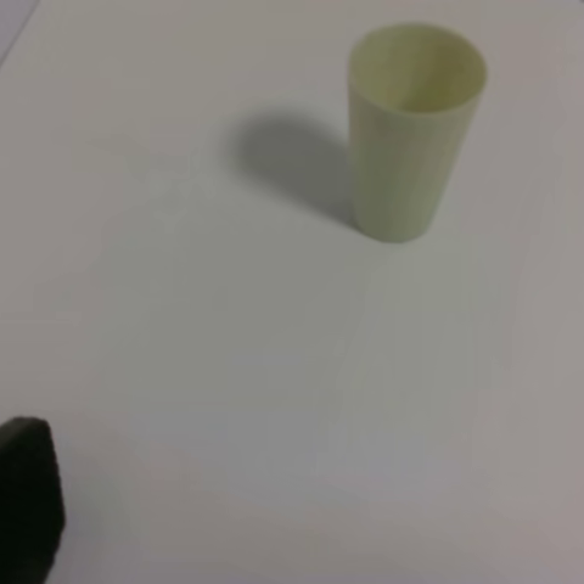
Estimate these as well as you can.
1. How far into the scene is the pale cup, counting from the camera? A rough figure will do.
13 inches
2. Check whether the width of the pale cup is under 0.91 inches.
no
